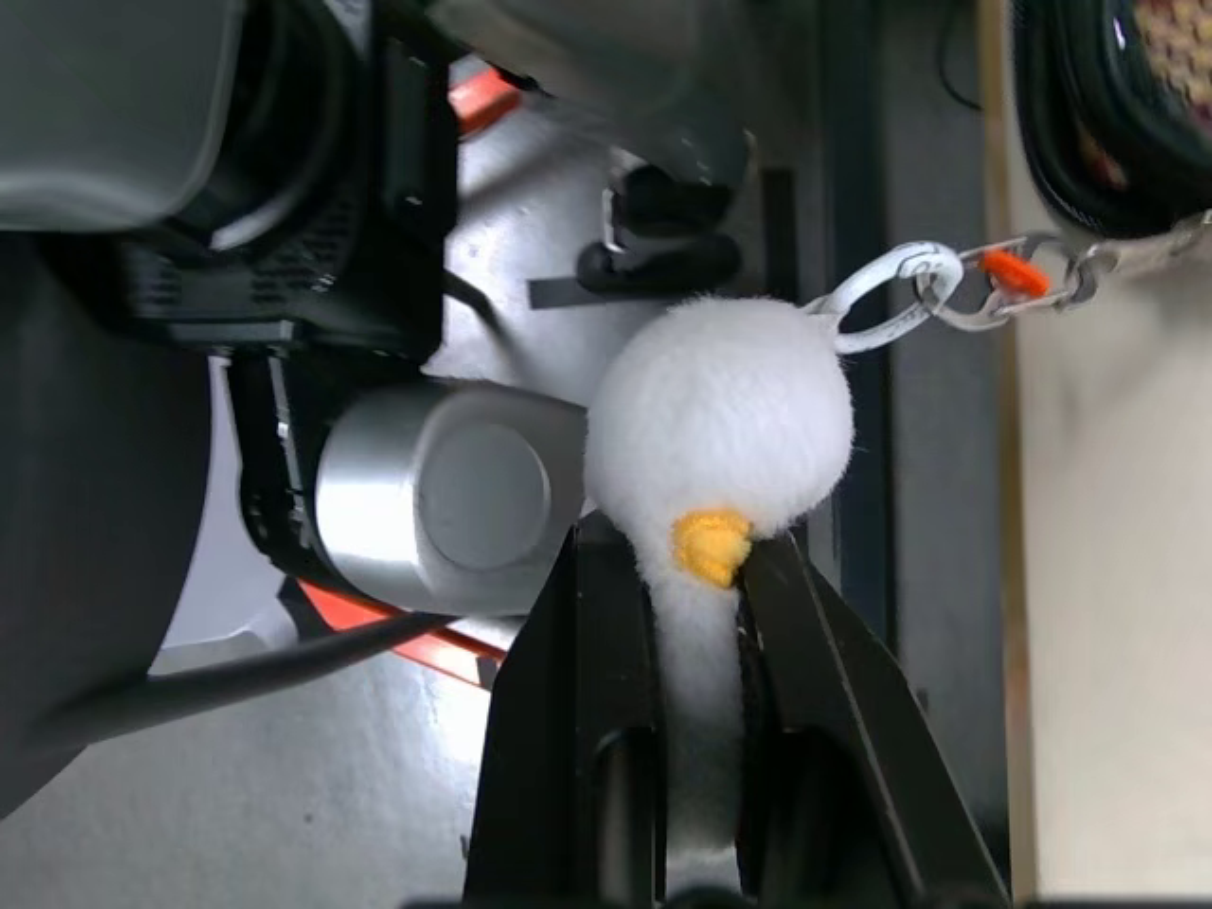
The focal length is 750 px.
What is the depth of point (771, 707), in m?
0.06
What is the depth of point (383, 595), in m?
0.27
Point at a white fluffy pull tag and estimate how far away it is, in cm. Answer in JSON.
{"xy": [722, 421], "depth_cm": 7.5}
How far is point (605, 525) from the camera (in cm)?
8.3
